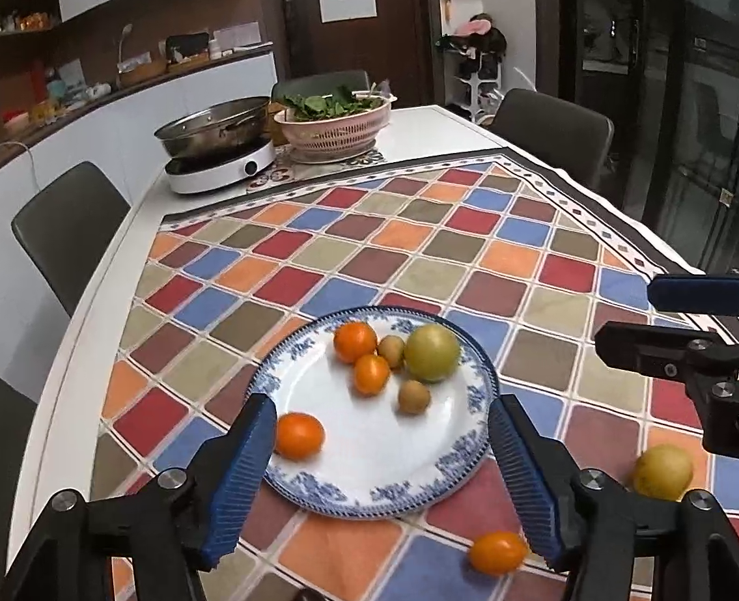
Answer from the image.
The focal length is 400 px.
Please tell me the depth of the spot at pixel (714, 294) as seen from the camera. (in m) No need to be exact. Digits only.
0.13
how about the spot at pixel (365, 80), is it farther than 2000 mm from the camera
no
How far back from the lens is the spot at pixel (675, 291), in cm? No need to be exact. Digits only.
14
